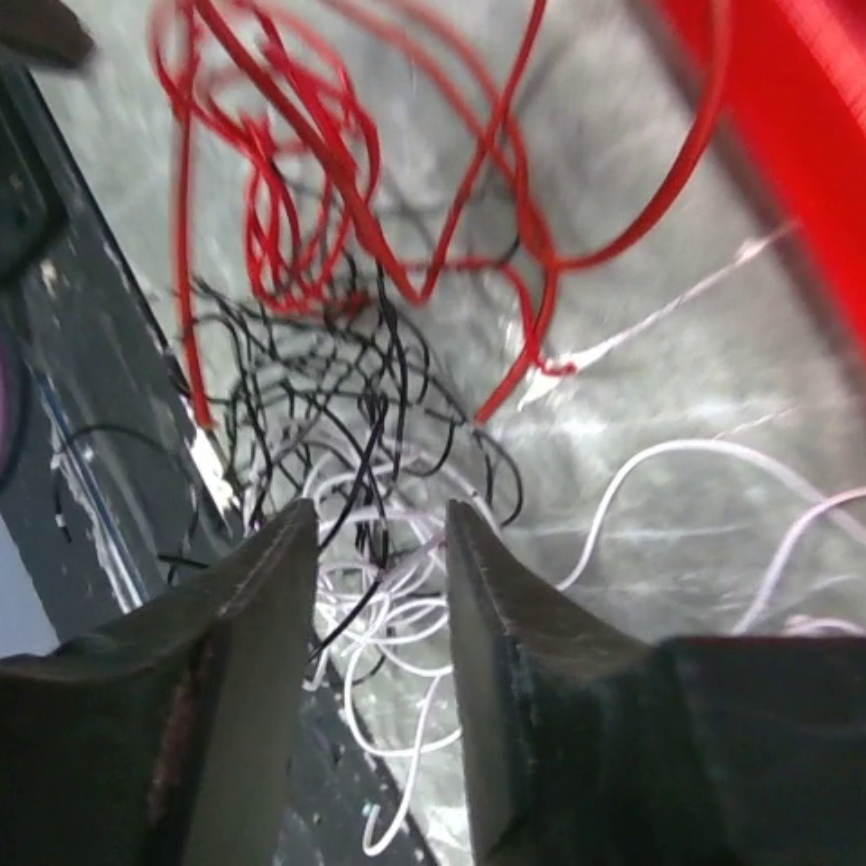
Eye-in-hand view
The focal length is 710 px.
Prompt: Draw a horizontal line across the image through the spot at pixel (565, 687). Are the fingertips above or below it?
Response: Above.

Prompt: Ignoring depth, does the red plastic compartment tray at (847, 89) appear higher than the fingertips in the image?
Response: Yes.

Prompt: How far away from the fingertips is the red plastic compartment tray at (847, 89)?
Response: Approx. 116 mm.

